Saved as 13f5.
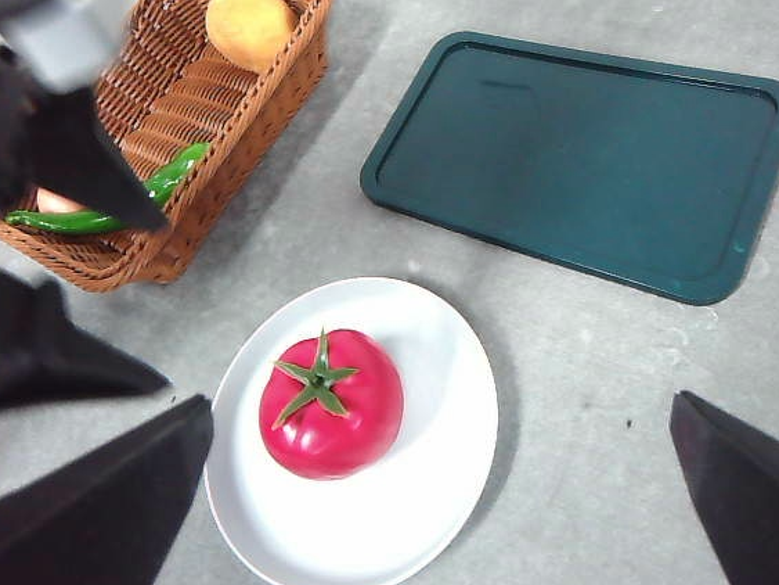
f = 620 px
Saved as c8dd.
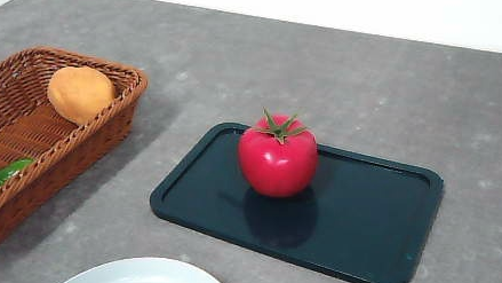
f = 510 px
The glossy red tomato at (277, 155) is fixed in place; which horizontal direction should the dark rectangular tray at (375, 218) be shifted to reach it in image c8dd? left
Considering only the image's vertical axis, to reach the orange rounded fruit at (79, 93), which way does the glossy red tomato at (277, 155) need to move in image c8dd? up
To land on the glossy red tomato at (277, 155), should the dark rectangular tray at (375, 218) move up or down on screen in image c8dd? up
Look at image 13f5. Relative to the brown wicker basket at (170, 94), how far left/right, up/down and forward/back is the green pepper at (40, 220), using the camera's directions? left by 56 mm; down by 119 mm; back by 96 mm
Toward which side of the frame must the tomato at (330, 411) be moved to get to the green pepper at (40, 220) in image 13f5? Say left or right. left
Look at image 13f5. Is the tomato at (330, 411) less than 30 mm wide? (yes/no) no
